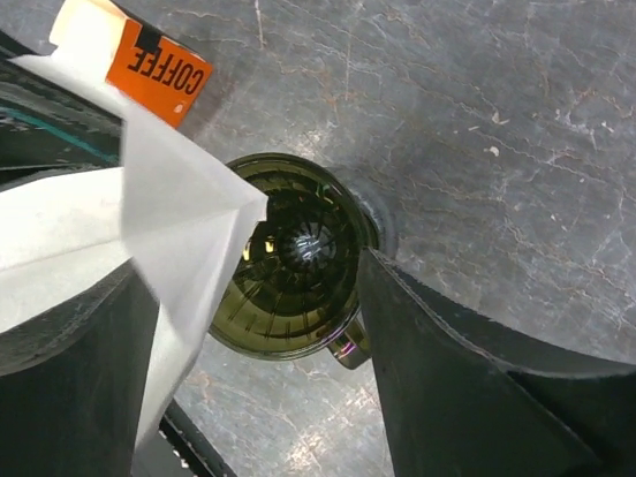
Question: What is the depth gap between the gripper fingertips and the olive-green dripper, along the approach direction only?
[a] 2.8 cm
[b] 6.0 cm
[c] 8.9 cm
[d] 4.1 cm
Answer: c

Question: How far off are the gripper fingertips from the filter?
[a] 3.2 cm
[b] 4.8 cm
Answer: a

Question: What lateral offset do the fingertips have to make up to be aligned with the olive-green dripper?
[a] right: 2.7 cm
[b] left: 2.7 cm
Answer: a

